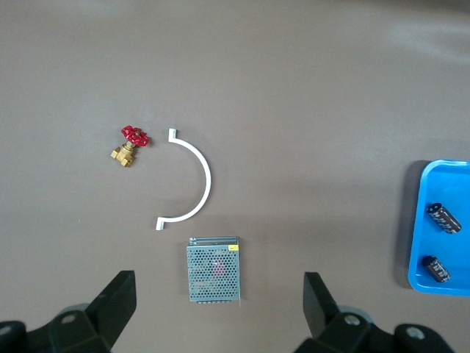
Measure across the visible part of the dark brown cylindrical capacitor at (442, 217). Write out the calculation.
Real span ≈ 7.0 cm
Edges: (430, 205), (457, 232)
Apparent span = √((457 − 430)² + (232 − 205)²) = 38 px
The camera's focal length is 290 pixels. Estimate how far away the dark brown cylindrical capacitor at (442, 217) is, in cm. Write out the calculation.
Depth = focal length × real span ÷ apparent span = 290 × 7.0 ÷ 38 = 53.4 cm
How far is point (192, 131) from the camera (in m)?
0.560
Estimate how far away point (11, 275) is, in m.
0.577
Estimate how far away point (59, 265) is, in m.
0.577
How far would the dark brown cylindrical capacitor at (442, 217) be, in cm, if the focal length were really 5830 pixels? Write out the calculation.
Depth = focal length × real span ÷ apparent span = 5830 × 7.0 ÷ 38 = 1073.9 cm
